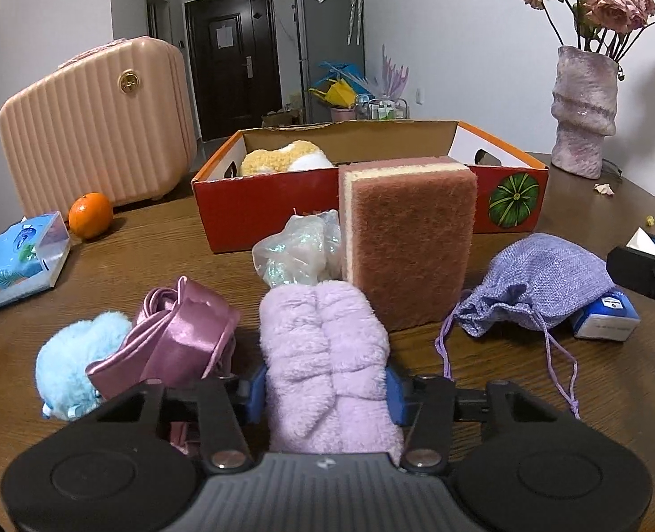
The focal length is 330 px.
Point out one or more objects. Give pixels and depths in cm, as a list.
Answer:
- lilac fluffy cloth (325, 361): 13.7 cm
- brown scouring sponge (408, 245): 16.8 cm
- worktop (151, 258): 30.0 cm
- lilac pouch (535, 285): 17.9 cm
- red box (258, 204): 26.8 cm
- blue plush (77, 361): 14.2 cm

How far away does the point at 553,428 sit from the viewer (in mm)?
58

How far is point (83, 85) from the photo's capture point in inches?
11.83

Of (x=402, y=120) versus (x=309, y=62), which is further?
(x=309, y=62)

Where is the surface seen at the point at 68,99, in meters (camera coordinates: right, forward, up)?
(-0.345, 0.303, 0.227)

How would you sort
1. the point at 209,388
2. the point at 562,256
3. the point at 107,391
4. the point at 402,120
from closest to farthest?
the point at 209,388 < the point at 107,391 < the point at 562,256 < the point at 402,120

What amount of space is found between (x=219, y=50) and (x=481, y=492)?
4.901 m

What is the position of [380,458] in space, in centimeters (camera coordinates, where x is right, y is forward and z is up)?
(1.1, 5.8, -3.9)

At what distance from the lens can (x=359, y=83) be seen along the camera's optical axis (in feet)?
6.811

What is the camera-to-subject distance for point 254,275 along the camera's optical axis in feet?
0.864

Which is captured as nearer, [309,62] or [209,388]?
[209,388]

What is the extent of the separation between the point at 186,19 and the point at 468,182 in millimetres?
4944

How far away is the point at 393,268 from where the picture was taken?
174 mm

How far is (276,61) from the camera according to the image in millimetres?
3907

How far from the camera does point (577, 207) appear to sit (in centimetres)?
35.9

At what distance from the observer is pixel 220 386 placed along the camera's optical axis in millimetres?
93

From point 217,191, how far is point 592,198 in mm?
515

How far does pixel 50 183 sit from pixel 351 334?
0.493 m
